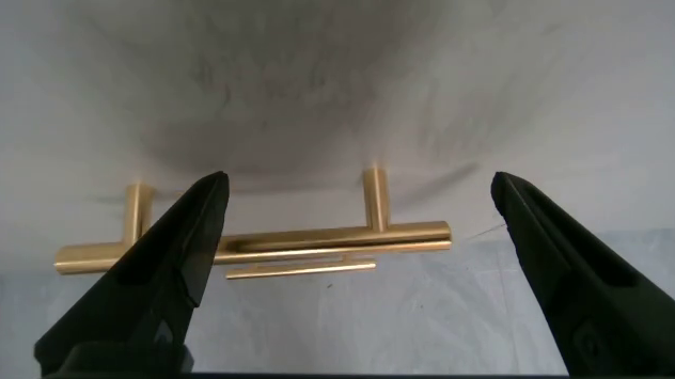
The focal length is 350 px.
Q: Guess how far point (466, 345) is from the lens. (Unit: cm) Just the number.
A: 50.1
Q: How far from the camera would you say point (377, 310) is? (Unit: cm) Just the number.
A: 51.1
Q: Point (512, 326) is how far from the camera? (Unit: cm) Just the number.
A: 51.0
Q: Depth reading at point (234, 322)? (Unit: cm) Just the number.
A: 50.2
